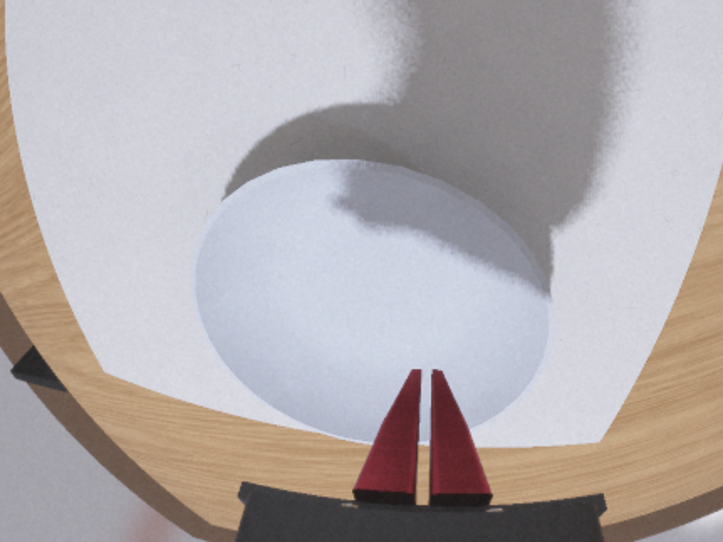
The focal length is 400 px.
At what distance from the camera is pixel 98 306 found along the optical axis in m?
0.280

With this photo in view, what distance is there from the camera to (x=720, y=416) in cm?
23.4

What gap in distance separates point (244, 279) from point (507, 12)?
175mm

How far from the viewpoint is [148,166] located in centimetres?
19.7

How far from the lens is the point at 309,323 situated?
226mm

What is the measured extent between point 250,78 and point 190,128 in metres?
0.044

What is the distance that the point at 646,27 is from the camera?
0.110 m

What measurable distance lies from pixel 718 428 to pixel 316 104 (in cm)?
42.5

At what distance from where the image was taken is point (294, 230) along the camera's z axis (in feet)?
0.619

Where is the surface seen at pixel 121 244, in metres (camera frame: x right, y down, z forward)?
(-0.162, -0.011, 0.234)

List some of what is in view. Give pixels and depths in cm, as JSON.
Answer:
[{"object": "bowl", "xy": [369, 296], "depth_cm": 20.7}]

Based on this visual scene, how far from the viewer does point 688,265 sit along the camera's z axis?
165 millimetres

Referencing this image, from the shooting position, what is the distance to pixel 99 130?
0.191 metres

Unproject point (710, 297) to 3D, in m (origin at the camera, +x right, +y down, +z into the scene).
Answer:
(0.207, 0.026, 0.173)
